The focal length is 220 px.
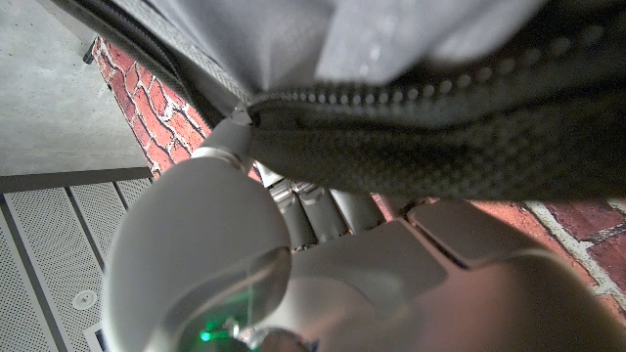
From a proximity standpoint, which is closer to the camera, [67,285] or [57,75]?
[57,75]

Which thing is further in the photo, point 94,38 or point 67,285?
point 67,285

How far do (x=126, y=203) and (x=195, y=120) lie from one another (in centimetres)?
103.9

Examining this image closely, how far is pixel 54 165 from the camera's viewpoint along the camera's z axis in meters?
1.027

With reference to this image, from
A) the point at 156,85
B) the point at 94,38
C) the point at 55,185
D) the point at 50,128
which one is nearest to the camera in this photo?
the point at 156,85

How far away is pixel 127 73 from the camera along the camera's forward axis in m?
0.659

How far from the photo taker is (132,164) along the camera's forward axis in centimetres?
134.3

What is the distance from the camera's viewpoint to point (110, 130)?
105.3cm

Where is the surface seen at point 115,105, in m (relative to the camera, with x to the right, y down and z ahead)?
(-0.852, -0.311, 0.966)

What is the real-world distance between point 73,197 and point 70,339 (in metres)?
0.593

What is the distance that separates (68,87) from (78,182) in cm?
53.7

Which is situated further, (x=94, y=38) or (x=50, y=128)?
(x=50, y=128)

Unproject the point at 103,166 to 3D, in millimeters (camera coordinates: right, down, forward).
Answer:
(-1143, -75, 1215)

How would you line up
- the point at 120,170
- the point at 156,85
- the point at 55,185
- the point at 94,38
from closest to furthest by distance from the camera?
the point at 156,85, the point at 94,38, the point at 55,185, the point at 120,170

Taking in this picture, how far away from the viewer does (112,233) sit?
1.116m

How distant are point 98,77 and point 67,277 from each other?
769 millimetres

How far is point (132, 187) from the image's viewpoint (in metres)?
1.306

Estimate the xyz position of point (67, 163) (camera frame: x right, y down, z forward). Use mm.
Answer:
(-1173, -79, 1064)

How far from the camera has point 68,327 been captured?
33.60 inches

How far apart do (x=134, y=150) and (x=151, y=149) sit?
2.650ft

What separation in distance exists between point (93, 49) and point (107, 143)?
53.9cm

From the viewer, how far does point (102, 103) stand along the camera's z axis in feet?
3.029

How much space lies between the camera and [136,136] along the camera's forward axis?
668 mm
